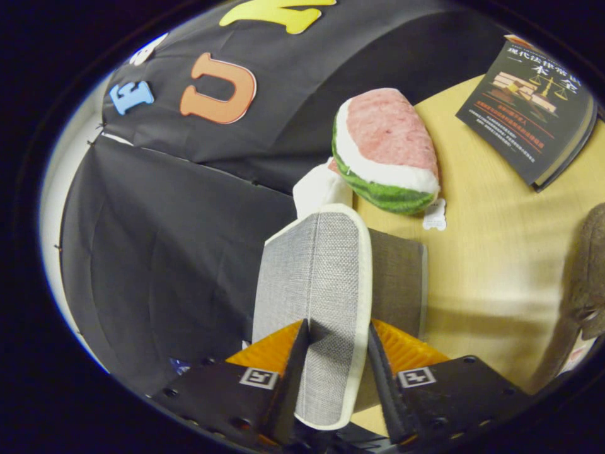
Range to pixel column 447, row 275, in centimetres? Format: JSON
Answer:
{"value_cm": 20.2}
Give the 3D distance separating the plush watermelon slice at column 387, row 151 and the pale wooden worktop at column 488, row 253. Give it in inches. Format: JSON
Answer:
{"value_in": 7.5}
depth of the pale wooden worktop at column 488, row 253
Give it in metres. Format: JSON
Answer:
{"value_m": 0.158}
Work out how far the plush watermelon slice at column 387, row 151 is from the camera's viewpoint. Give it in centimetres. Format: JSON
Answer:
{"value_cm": 22.0}
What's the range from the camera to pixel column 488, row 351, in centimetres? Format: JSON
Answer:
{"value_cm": 10.5}
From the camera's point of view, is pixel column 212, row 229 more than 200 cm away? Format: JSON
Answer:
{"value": false}
